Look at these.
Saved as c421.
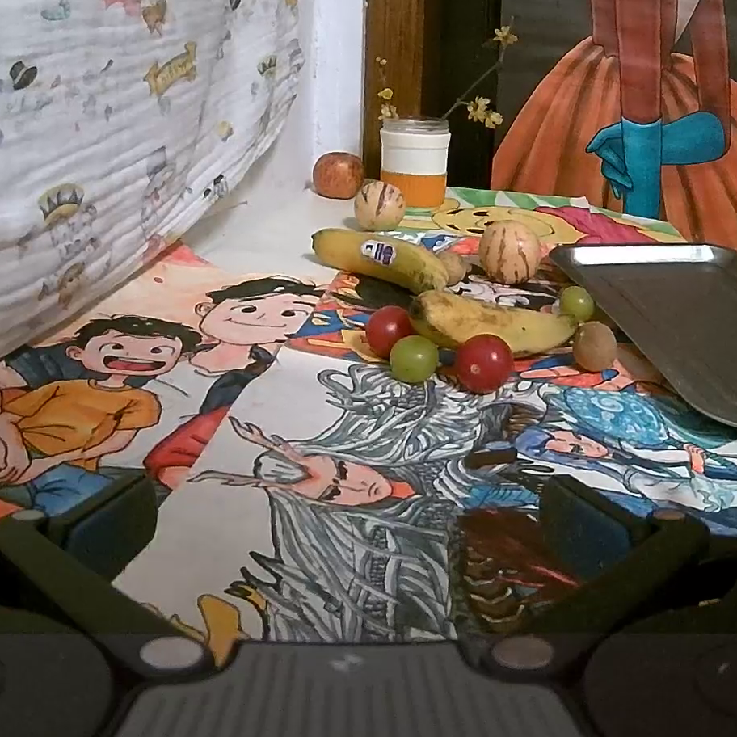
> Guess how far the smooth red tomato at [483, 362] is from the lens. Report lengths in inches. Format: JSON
{"answer_in": 11.6}
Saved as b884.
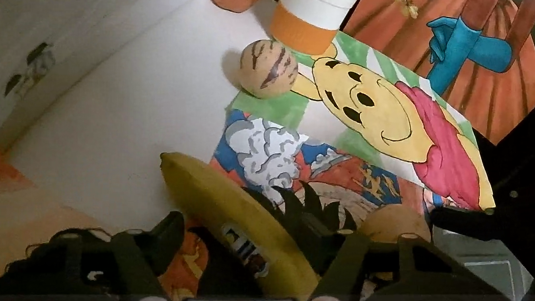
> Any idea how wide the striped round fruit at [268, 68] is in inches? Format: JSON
{"answer_in": 1.9}
